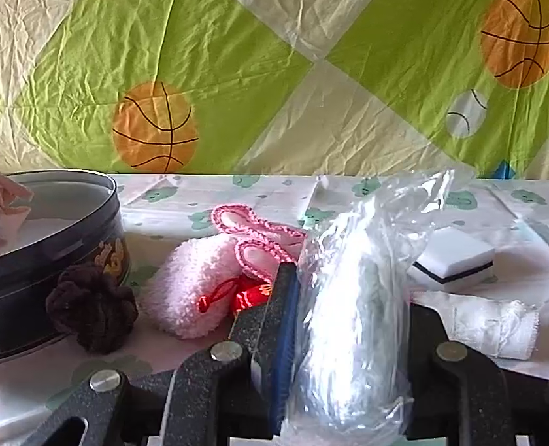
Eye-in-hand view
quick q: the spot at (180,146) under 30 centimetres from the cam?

no

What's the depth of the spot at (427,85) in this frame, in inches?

Approximately 20 inches.

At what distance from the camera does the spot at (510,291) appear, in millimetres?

It's about 260 millimetres away.

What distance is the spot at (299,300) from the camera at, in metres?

Looks like 0.11 metres.

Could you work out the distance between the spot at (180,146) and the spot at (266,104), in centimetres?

Just about 15 centimetres.

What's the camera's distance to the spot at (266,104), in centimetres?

Approximately 54 centimetres.

